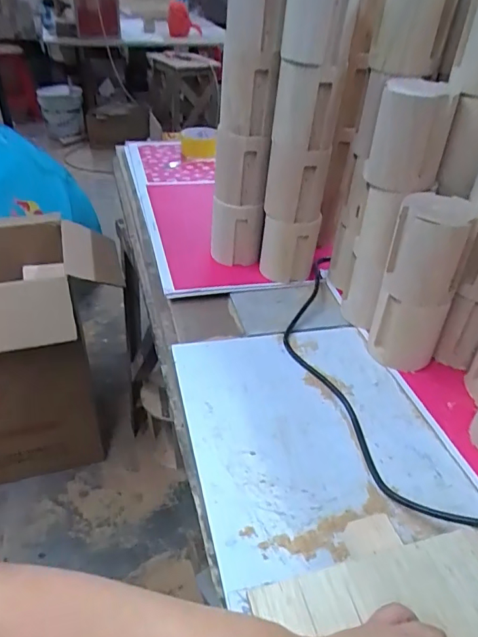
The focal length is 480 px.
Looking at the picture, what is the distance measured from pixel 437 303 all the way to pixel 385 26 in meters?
0.316

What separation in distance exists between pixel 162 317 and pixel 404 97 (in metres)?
0.408

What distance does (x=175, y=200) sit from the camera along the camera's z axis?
3.582 feet

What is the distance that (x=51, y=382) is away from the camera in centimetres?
99.7

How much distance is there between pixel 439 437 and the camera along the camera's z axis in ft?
1.680

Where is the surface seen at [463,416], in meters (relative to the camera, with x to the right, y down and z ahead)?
(0.253, 0.110, 0.535)

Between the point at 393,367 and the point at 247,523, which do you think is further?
the point at 393,367

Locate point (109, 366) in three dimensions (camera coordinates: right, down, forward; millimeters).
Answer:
(-426, 158, 1564)

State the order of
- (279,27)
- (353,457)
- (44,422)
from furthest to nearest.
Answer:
1. (44,422)
2. (279,27)
3. (353,457)

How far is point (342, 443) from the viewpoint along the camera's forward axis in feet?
1.611

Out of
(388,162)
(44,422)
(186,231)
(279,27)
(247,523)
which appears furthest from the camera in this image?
(186,231)

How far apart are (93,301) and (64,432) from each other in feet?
2.470

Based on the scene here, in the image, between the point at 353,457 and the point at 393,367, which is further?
the point at 393,367

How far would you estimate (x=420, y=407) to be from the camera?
549 millimetres

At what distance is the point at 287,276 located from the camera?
71.9 centimetres

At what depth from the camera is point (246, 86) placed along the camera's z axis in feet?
2.157

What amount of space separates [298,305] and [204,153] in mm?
719

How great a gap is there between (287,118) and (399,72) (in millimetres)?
152

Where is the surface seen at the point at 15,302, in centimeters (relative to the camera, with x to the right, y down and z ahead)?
(-40.0, -2.9, 85.1)

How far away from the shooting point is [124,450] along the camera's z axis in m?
1.272

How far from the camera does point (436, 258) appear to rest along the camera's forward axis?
0.494 m

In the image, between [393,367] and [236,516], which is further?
[393,367]

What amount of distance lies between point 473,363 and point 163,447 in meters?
0.894
